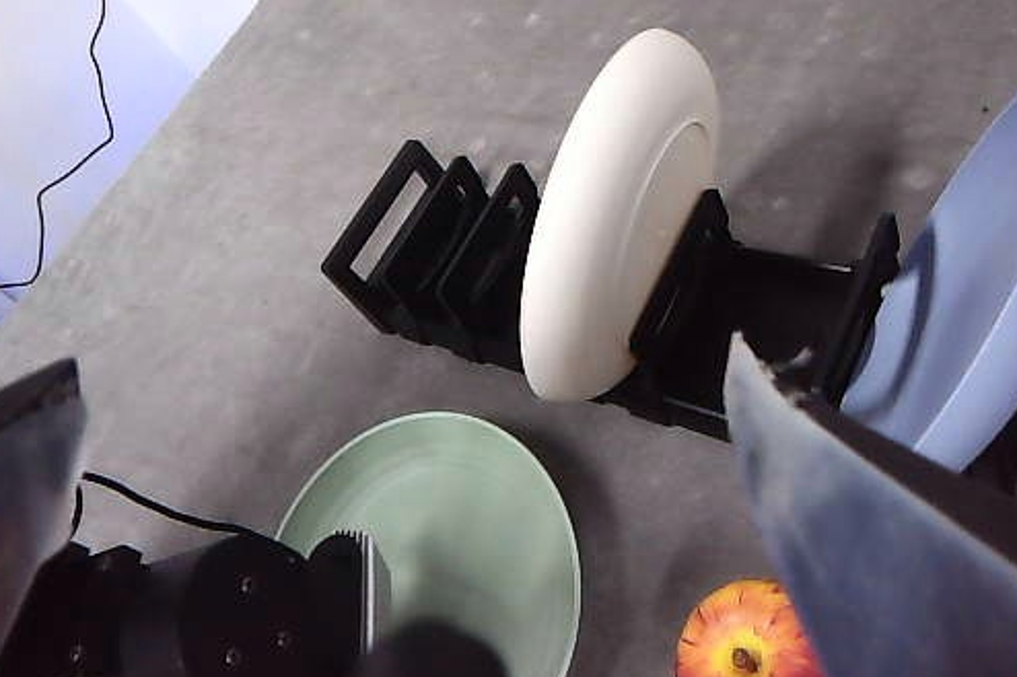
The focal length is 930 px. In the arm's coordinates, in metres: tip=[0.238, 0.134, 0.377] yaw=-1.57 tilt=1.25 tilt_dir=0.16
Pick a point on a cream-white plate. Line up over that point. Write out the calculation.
Cream-white plate: at (620, 210)
Spot straight below the gripper: below the image
Gap right in the image ≈ 0.012 m
Gap up in the image ≈ 0.218 m
Image right, in the arm's axes = (cos(yaw), sin(yaw)) = (cos(-1.57), sin(-1.57)) = (0.001, -1.000)
Image up, in the arm's axes = (-sin(yaw), cos(yaw)) = (1.000, 0.001)
Move = gap right × image right + gap up × image up = 0.012 × (0.001, -1.000) + 0.218 × (1.000, 0.001) = (0.218, -0.012) m
Target = tip + move = (0.238, 0.134) + (0.218, -0.012) = (0.456, 0.122) m
Length of the move = √(0.218² + (-0.012)²) = 0.218 m
Lined up already (within 0.02 m)? 0.218 ≥ 0.02, so no
